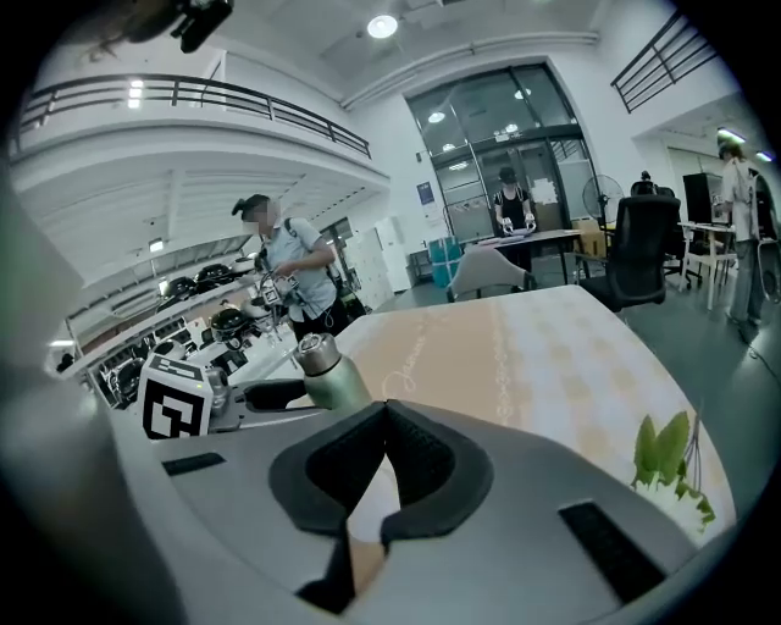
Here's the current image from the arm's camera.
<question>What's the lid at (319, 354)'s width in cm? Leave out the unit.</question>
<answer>4.7</answer>
